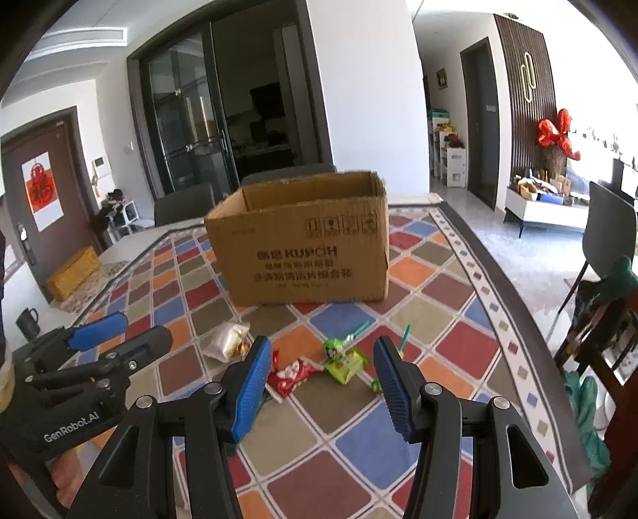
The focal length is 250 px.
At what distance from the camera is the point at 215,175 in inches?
65.09

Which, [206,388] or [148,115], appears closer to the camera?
[206,388]

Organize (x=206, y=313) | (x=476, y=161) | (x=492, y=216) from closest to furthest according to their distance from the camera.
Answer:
(x=206, y=313), (x=492, y=216), (x=476, y=161)

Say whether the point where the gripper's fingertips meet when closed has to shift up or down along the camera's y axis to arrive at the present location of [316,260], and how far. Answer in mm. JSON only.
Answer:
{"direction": "up", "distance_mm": 55}

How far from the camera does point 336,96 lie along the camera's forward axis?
1146 mm

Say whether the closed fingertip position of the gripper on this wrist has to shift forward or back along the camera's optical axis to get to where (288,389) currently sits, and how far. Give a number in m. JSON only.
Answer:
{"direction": "forward", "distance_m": 0.101}

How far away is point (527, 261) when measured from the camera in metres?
1.461

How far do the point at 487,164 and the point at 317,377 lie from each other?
11.133 ft

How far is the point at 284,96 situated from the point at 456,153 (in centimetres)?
259.8

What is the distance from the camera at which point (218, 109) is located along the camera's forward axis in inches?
52.47

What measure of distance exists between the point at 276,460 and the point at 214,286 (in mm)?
339

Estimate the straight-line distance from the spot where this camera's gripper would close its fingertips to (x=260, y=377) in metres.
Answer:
0.042

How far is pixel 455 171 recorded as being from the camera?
2.924 meters

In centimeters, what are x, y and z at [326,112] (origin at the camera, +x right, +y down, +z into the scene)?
(2.5, -94.4, 121.0)

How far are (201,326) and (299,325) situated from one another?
160mm

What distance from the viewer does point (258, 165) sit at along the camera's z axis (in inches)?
128.78

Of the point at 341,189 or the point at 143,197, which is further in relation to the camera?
the point at 143,197

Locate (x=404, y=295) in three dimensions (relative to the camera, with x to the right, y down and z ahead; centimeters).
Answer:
(11.8, 2.9, 33.9)

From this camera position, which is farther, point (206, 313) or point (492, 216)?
point (492, 216)

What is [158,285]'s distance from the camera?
47.4 centimetres

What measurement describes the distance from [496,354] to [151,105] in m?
2.436

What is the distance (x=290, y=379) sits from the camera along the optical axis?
23.4 centimetres

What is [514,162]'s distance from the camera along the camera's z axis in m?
1.687

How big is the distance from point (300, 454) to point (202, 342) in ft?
0.709

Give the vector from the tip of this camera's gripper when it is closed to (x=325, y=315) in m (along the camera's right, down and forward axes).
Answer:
(0.003, 0.019, 0.202)

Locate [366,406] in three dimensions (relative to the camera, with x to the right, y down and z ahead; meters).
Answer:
(0.043, 0.128, 0.214)

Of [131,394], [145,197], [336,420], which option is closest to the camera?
[336,420]
